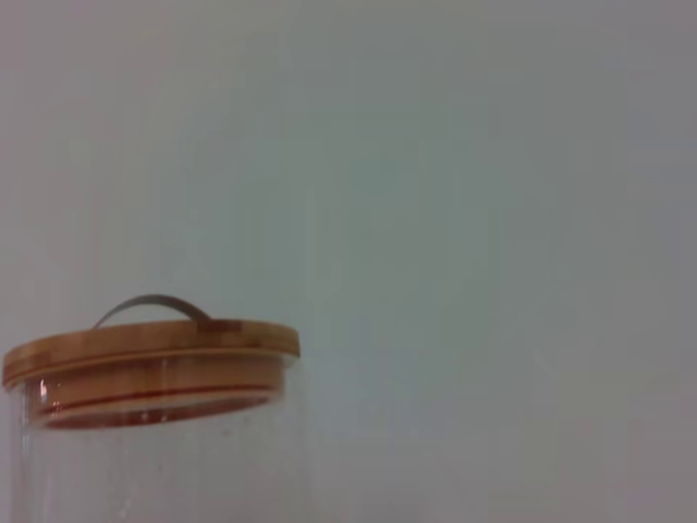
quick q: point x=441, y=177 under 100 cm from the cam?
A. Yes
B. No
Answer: A. Yes
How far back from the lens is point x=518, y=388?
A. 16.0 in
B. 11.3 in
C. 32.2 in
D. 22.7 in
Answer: A. 16.0 in
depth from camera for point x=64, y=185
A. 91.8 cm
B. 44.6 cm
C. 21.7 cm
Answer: B. 44.6 cm
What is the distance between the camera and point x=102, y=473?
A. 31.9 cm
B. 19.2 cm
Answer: A. 31.9 cm
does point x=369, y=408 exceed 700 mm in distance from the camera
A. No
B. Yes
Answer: A. No
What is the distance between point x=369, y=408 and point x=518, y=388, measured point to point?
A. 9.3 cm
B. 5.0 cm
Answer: A. 9.3 cm
